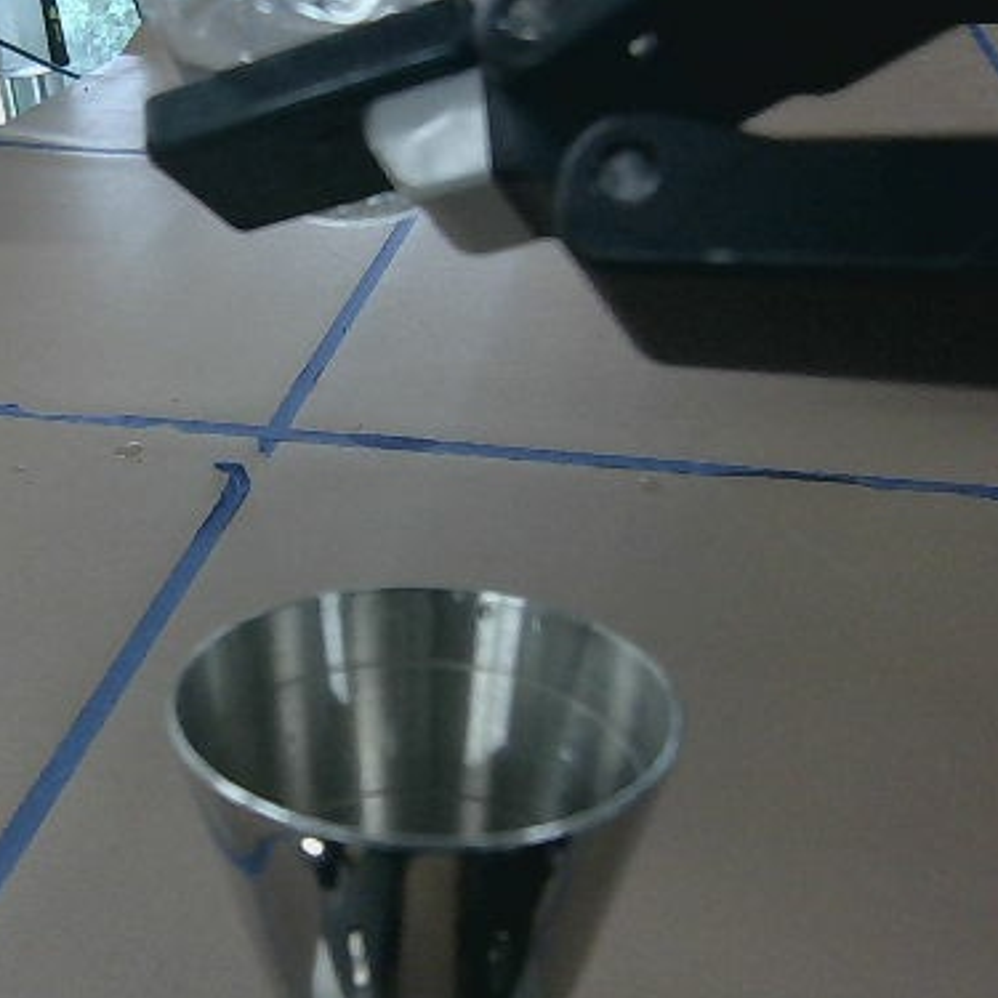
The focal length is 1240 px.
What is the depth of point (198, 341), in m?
0.656
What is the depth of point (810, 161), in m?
0.099
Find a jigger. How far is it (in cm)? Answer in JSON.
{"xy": [427, 765], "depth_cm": 19.9}
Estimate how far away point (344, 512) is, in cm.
50.5
